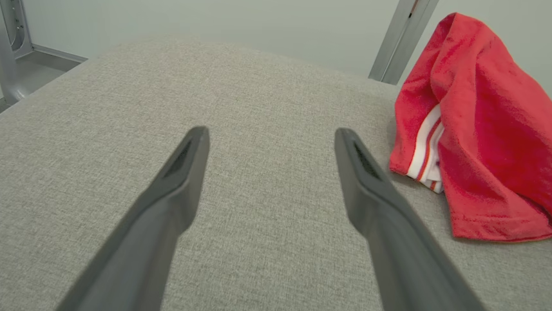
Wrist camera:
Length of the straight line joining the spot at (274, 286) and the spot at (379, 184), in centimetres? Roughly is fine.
13
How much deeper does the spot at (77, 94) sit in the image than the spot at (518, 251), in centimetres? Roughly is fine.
5
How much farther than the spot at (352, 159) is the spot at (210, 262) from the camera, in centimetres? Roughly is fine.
10
